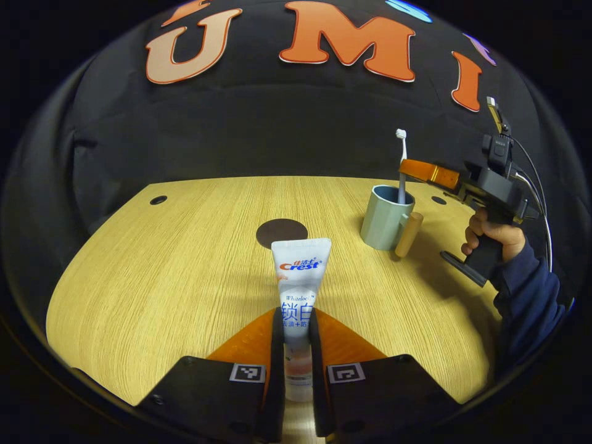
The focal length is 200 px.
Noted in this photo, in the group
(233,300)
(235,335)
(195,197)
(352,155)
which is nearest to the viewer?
(235,335)

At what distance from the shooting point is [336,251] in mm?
335

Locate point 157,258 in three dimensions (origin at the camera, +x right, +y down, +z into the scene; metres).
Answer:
(-0.251, 0.074, 0.284)

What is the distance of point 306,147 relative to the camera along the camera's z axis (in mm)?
594

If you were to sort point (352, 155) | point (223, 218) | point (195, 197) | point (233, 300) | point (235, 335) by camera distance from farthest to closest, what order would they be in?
point (352, 155), point (195, 197), point (223, 218), point (233, 300), point (235, 335)

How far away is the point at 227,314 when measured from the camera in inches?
8.55

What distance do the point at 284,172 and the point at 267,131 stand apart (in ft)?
0.552

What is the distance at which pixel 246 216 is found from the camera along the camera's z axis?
41.5cm

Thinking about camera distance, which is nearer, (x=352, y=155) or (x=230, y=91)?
(x=230, y=91)

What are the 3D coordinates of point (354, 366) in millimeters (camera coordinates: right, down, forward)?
(26, 73, 61)

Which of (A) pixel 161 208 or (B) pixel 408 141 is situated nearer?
(A) pixel 161 208

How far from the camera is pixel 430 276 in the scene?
0.281 meters

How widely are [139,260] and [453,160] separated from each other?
1.112m

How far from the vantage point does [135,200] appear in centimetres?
46.4

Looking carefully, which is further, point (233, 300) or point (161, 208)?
point (161, 208)

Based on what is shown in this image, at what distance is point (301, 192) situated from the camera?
53.3 centimetres

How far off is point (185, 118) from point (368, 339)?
2.516 feet

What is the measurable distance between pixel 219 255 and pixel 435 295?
37.6 centimetres

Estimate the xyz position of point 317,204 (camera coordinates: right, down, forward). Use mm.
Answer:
(52, -49, 477)

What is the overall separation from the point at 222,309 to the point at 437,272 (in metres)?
0.371

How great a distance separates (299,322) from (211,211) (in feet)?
1.255

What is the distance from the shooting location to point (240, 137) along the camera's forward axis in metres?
0.553

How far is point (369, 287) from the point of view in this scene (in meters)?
0.268
